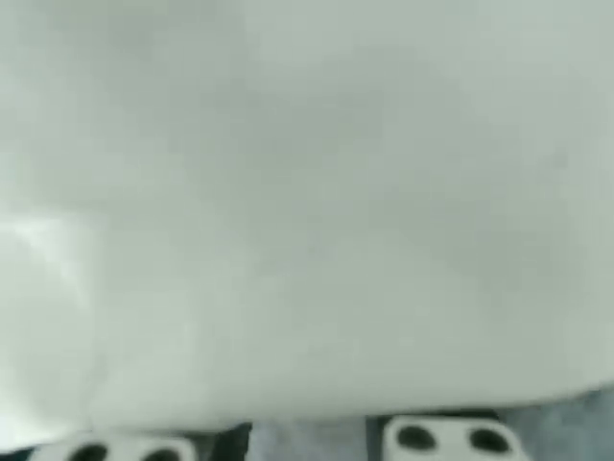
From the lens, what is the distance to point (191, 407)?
0.115 metres
